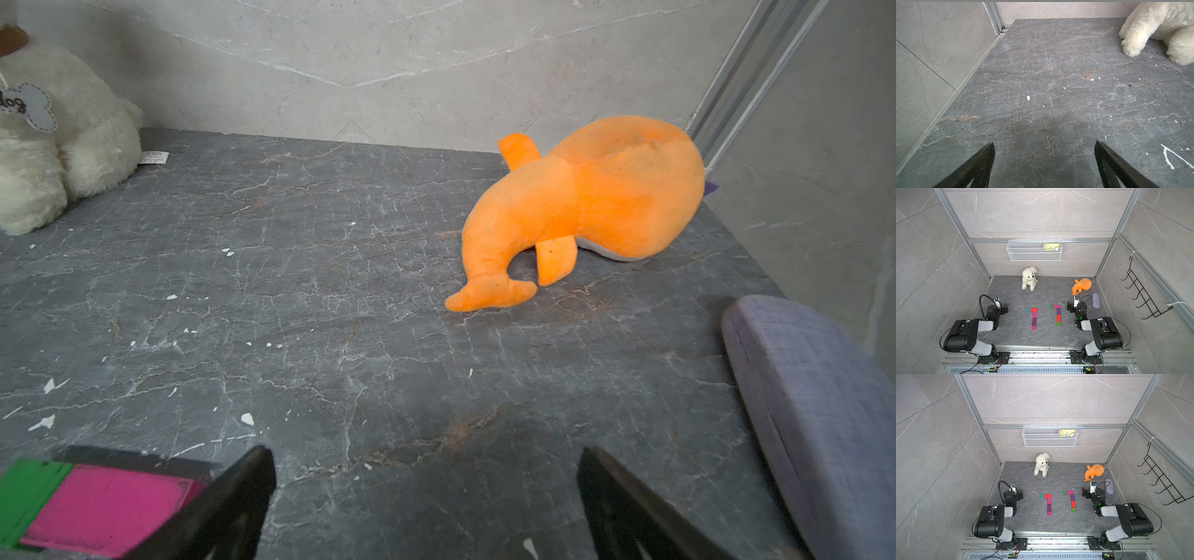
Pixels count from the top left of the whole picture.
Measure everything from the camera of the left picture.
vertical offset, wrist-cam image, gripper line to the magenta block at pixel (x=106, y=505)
Offset is 0.056 m down.
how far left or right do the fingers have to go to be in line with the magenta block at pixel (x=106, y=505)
Looks like 0.144 m left.
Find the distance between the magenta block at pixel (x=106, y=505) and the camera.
Roughly 0.138 m from the viewpoint.
